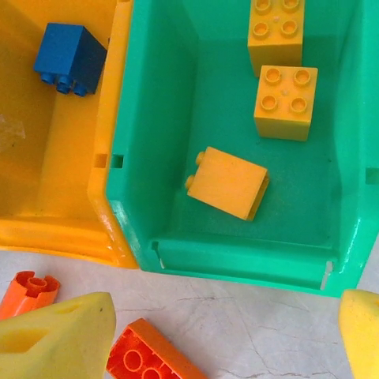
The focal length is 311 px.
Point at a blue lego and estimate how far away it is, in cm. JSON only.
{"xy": [70, 57], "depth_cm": 21.8}
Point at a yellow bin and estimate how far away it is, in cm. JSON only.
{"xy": [50, 229], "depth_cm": 18.9}
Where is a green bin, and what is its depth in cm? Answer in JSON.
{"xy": [240, 264], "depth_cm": 16.7}
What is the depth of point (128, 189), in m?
0.147
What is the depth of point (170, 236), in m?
0.183
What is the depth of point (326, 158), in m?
0.201
